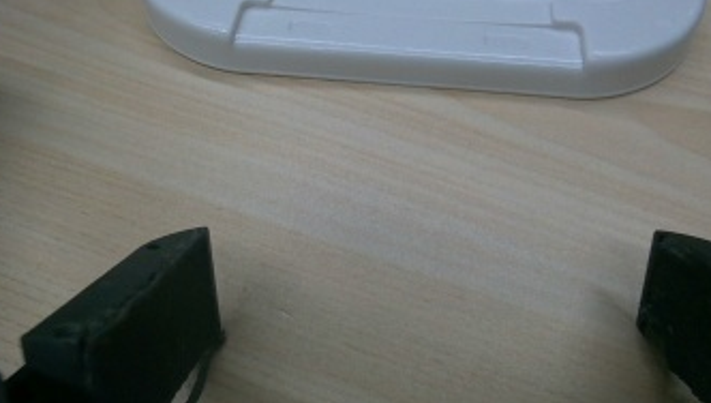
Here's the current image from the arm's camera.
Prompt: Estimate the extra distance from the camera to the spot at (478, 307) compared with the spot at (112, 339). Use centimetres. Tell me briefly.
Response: Something like 4.0 cm.

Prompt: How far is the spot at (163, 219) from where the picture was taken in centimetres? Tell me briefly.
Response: Roughly 11.3 cm.

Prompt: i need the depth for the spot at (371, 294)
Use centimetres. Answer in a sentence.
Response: It's about 10.1 cm away.

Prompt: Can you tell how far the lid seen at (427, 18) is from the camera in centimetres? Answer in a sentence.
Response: The camera is 13.2 cm from the lid seen at (427, 18).

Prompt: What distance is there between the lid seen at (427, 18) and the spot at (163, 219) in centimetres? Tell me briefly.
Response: Close to 8.8 cm.

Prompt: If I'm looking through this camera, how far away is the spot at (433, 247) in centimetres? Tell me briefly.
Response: 10.6 cm or so.

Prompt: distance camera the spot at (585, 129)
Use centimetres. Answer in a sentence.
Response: It's about 12.0 cm away.

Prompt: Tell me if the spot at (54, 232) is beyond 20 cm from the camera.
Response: no

